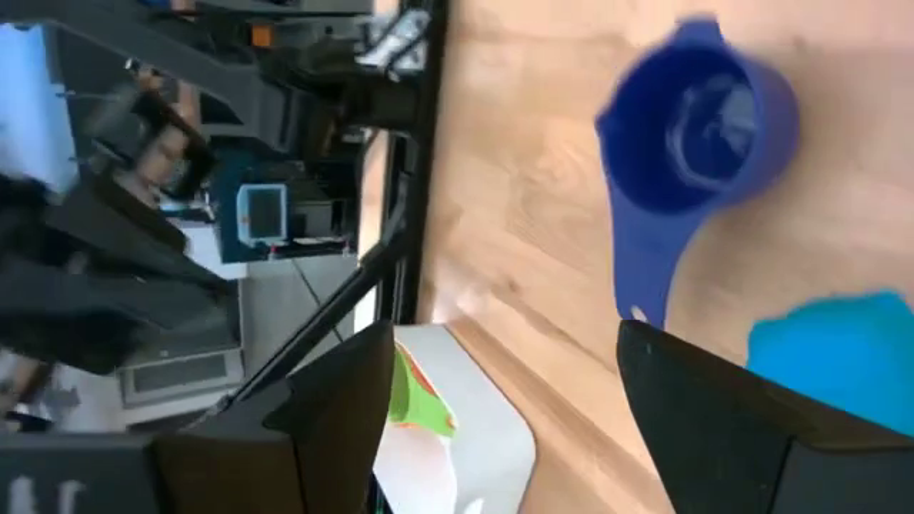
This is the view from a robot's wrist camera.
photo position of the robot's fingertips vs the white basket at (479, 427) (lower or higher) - higher
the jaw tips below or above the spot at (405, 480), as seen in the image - above
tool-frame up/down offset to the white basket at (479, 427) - down 7 in
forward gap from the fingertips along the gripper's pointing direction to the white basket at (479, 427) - 7 in
